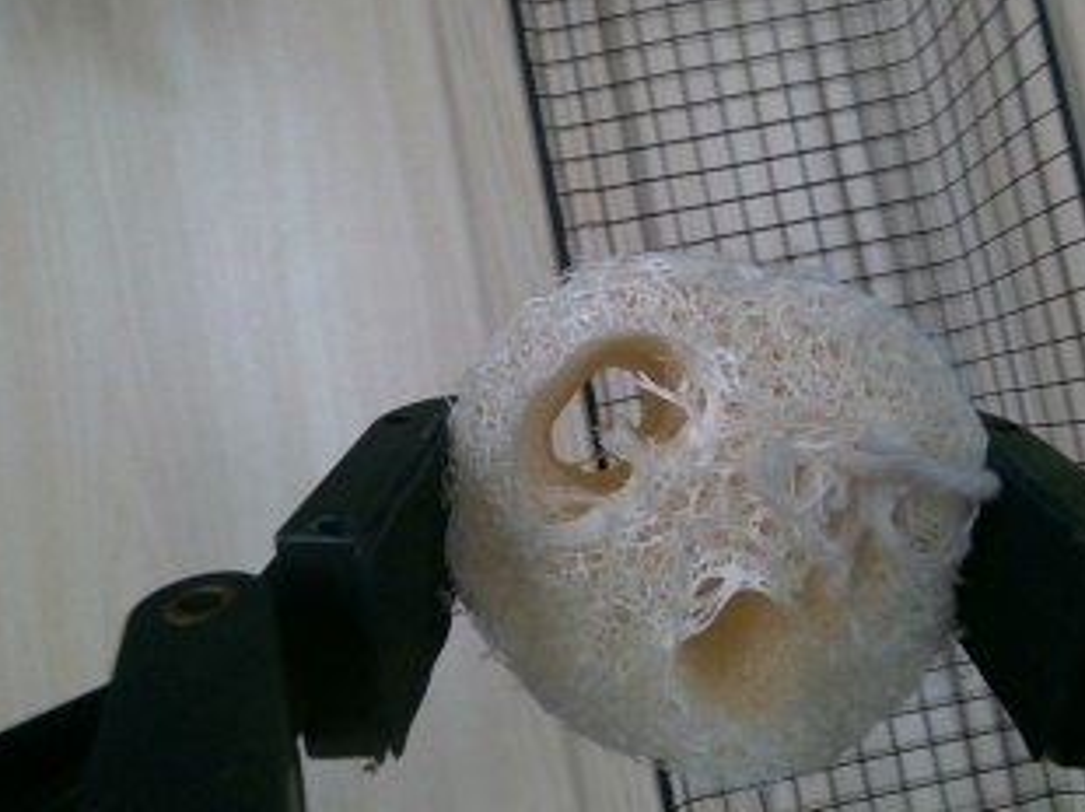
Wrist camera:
| the loofah measured width (meters) | 0.052 |
| distance from camera to the loofah (meters) | 0.071 |
